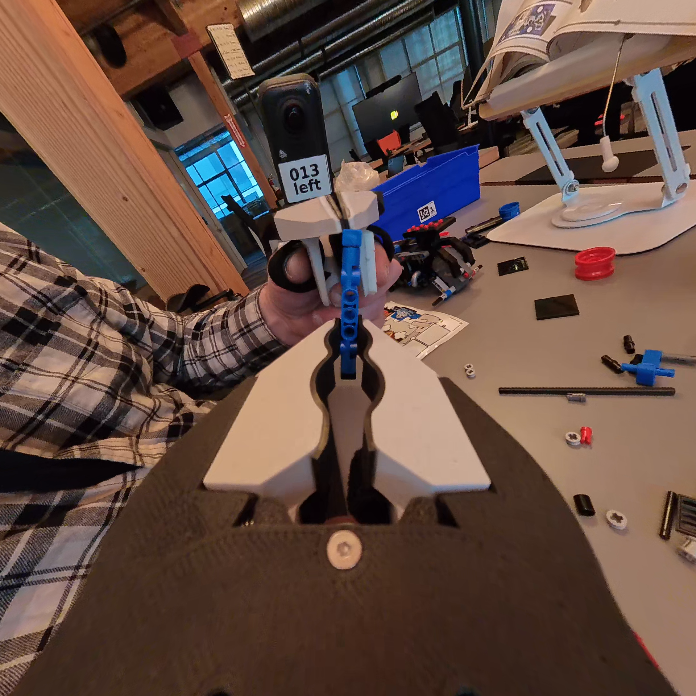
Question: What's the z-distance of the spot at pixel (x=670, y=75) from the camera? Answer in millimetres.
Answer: ~1412 mm

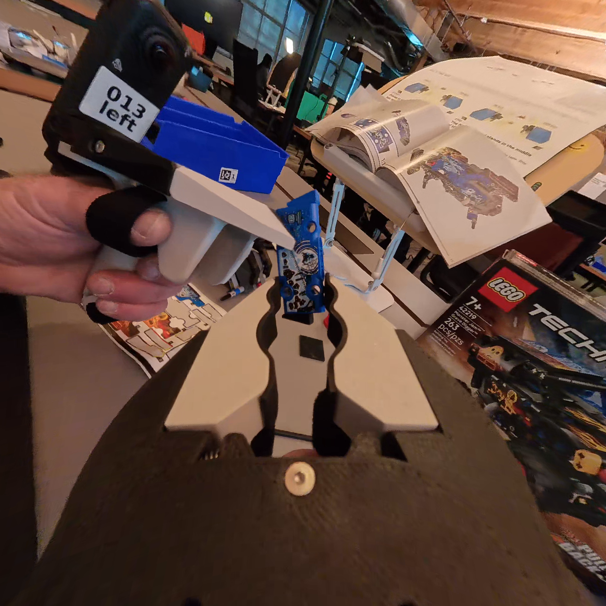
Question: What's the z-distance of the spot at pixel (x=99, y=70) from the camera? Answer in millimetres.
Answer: ~148 mm

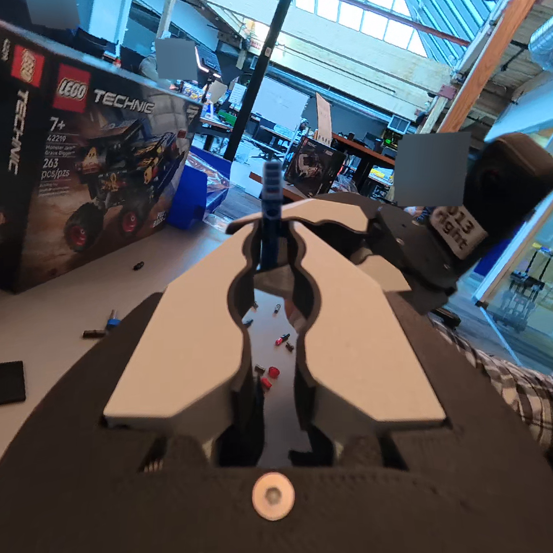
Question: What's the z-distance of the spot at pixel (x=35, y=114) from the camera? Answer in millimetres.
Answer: ~225 mm

